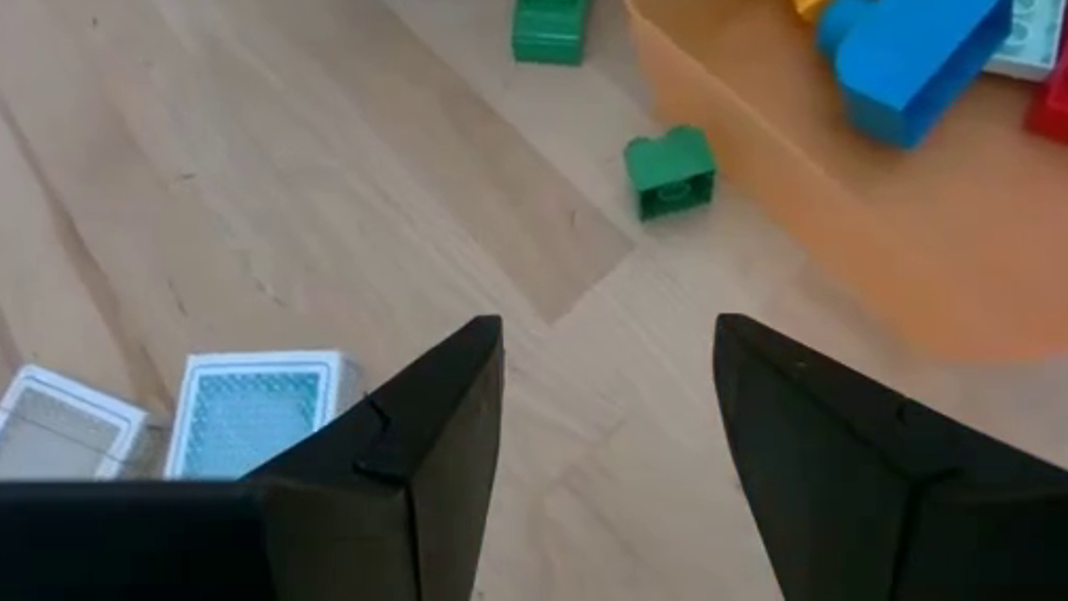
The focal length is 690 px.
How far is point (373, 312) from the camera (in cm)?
28.5
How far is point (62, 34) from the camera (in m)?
0.379
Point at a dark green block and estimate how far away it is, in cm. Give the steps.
Pixel: (671, 164)
Edge pixels: (632, 181), (713, 159)
Size in the image = sqrt((713 - 632)^2 + (181 - 159)^2) = 84 px
True size: about 3.1 cm
Depth = focal length * true size / size in the image = 690 * 3.1 / 84 = 25.5 cm
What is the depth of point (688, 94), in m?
0.253
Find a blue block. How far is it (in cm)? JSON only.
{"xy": [910, 41], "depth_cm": 25.0}
